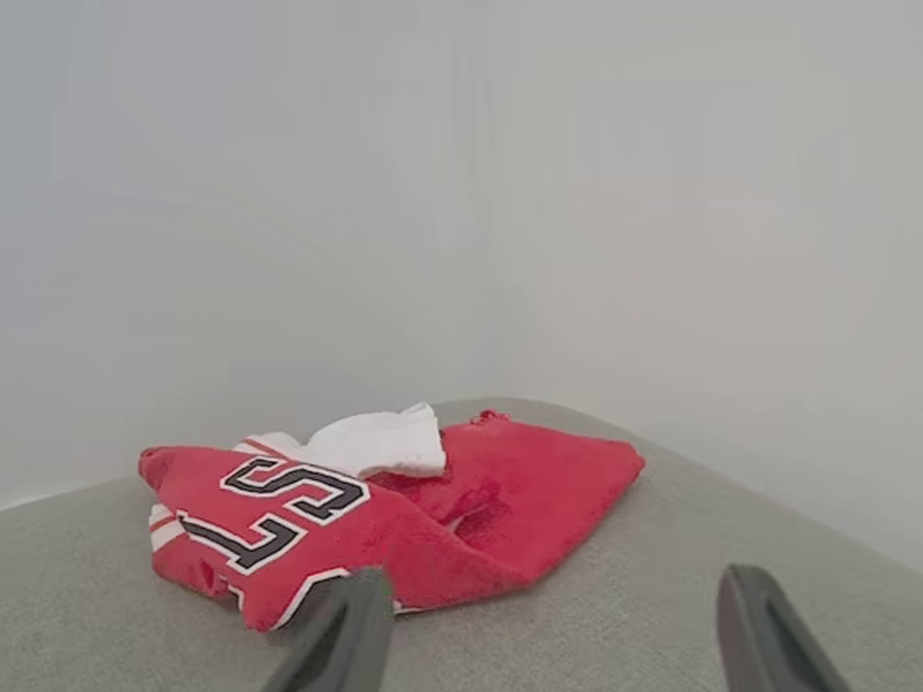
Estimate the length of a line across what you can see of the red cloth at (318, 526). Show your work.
Real size ~ 22.5 cm
Opposite edges: (153, 545), (620, 494)
Apparent size = sqrt((620 - 153)**2 + (545 - 494)**2) = 470 px
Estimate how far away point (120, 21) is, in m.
0.712
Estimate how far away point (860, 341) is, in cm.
50.7
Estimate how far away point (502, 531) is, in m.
0.369
